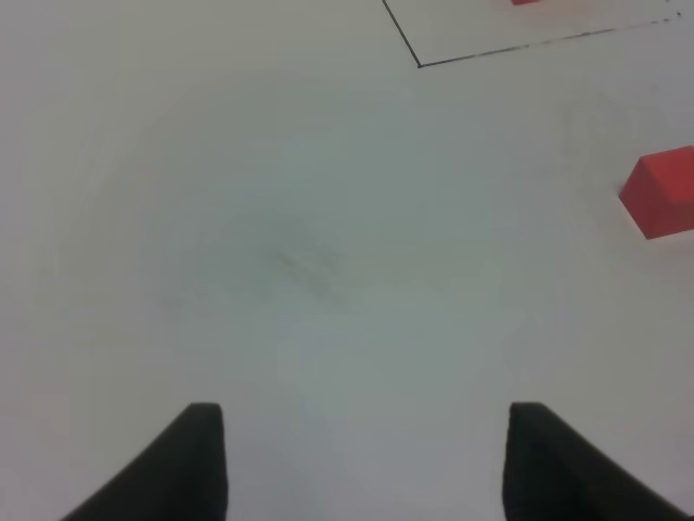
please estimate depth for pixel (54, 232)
roughly 42.9 cm
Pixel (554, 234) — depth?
roughly 44.0 cm
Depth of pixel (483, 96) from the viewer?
roughly 51.8 cm
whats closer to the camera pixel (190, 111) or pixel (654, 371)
pixel (654, 371)
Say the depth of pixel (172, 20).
roughly 56.2 cm
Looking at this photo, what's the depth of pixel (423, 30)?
roughly 56.4 cm
